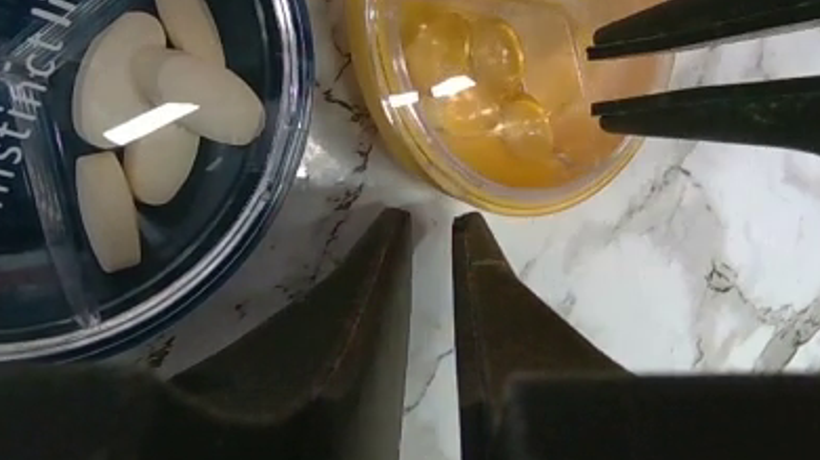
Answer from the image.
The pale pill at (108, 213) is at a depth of 10.9 centimeters.
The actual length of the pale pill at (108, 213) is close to 1.6 centimeters.
